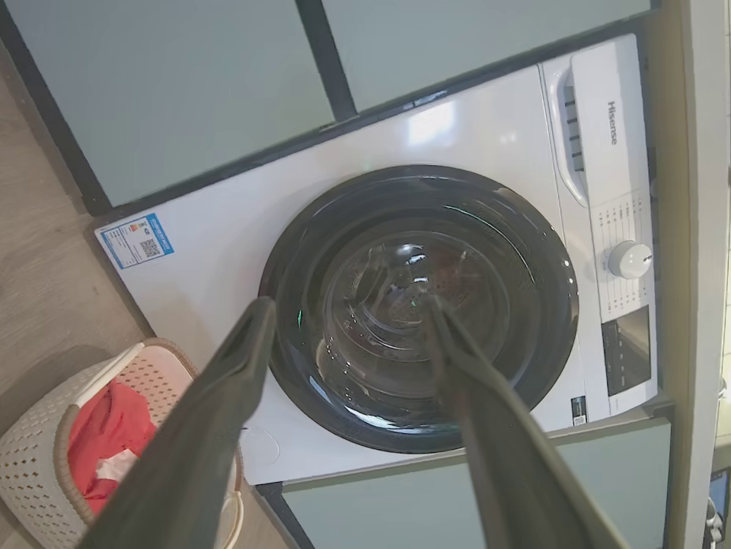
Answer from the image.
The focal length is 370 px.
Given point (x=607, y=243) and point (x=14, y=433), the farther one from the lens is point (x=607, y=243).
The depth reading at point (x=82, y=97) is 51.2 cm.
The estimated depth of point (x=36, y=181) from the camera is 54.8 cm.
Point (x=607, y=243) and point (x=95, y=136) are 76.8 cm apart.
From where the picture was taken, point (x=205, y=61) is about 48.0 cm away.
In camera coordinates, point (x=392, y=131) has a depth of 49.4 cm.
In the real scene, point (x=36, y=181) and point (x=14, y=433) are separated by 37.2 cm, point to point.
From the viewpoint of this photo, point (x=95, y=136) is 53.3 cm away.
